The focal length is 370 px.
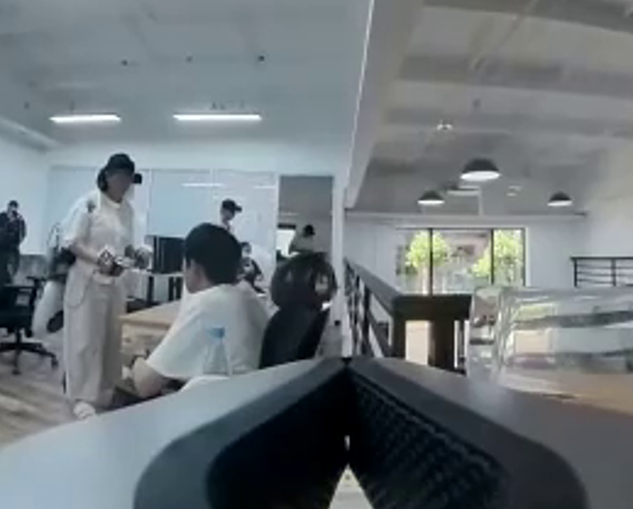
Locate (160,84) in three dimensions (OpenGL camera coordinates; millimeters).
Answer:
(-2388, 2458, -4921)

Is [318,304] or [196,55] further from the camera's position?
[196,55]

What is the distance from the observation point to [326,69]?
4509mm

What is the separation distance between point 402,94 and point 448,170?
5.339ft

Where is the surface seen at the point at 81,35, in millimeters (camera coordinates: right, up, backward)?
(-2889, 2489, -3537)

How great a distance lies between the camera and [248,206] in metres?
5.409

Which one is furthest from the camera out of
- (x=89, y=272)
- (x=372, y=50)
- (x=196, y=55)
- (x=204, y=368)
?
(x=196, y=55)

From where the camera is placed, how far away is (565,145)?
17.694ft

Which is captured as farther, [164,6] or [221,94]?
[221,94]

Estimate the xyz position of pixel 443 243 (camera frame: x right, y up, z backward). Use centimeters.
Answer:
(201.8, 13.9, -569.6)

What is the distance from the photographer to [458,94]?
466.1 centimetres

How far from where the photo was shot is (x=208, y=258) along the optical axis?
4.103 ft

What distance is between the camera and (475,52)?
3886 millimetres

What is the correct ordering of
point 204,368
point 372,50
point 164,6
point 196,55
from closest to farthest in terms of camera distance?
point 204,368, point 372,50, point 164,6, point 196,55

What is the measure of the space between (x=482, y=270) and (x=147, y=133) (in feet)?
18.681

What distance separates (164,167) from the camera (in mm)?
5303

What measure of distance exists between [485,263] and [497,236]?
487 millimetres

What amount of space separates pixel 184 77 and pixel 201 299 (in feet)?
15.465

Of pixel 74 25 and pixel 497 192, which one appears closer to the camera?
pixel 74 25

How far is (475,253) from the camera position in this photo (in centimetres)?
565.2

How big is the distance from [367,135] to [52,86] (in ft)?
16.578

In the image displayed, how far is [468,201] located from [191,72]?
15.356 feet

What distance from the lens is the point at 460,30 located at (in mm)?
3463
